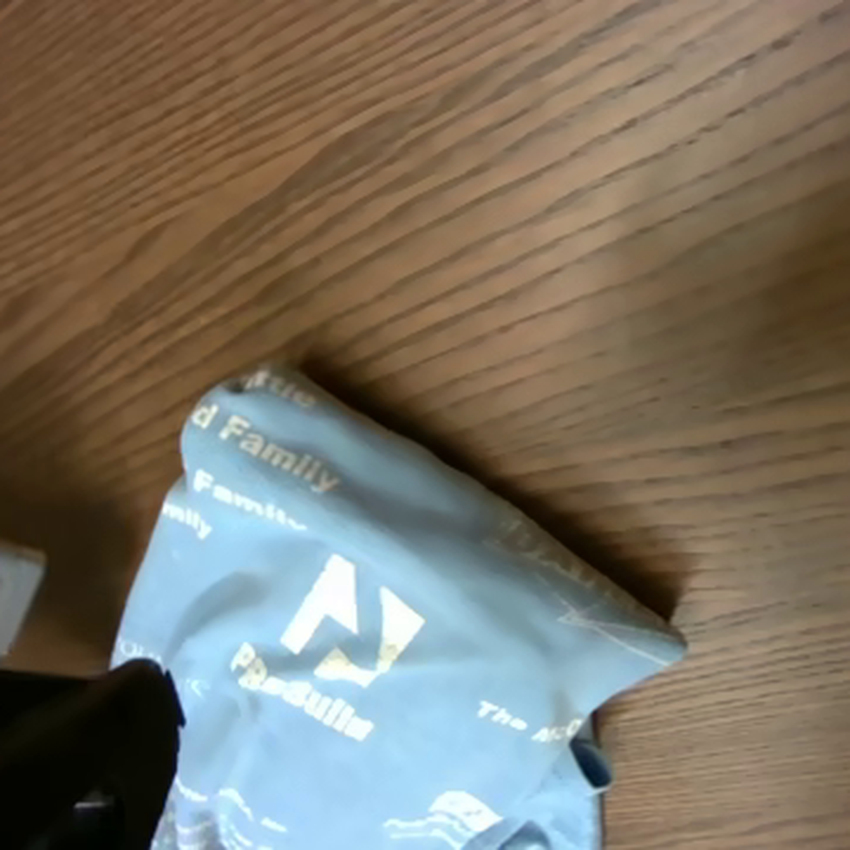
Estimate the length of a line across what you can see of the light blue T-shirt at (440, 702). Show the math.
Actual size ~ 18.9 cm
Opposite edges: (140, 569), (608, 777)
Size in the image = sqrt((608 - 140)**2 + (777 - 569)**2) = 512 px
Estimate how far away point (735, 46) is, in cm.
20.5
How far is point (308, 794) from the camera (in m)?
0.278
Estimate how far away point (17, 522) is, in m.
0.346
